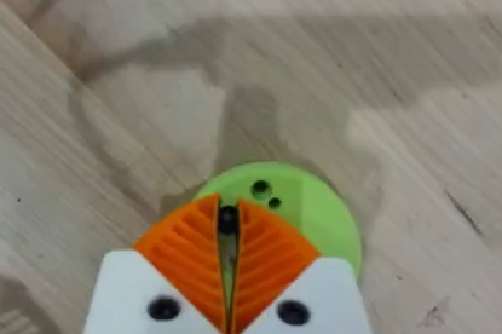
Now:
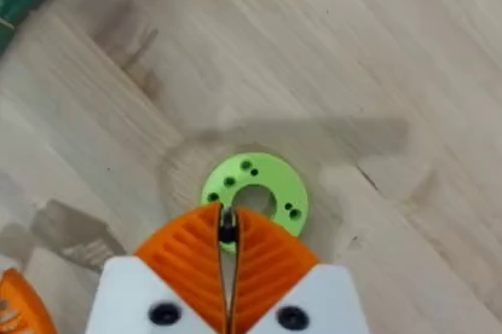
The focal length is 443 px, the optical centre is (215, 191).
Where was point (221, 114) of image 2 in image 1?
[210, 103]
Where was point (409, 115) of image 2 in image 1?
out of view
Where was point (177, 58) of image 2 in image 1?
[125, 1]
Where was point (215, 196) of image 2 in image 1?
hidden
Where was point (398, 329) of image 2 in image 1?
out of view
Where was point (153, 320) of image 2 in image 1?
on the gripper
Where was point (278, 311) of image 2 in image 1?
on the gripper
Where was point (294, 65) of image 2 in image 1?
[344, 12]
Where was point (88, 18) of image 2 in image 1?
out of view
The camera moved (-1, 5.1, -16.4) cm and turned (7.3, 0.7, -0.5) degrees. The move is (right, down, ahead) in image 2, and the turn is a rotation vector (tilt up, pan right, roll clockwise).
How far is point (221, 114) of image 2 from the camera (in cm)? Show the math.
In image 1: (210, 103)
Lens distortion: small
With the camera's turn undone = (210, 103) rotated by (-7.3, -0.7, 0.5) degrees = (205, 160)
Shift in y = 160 − 114 = 46 px
Pixels from centre = 160 − 191 = -31 px
Depth = (focal length × move down − pixels from centre × move ahead) ÷ shift = (443 × 5.1 − (-31) × (-16.4)) ÷ 46 = (2259.3 − 508.4) ÷ 46 = 1750.9 ÷ 46 = 38.1 cm
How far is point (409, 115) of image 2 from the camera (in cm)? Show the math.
In image 1: out of view, so can't triangulate
Depth ≈ 37.5 cm
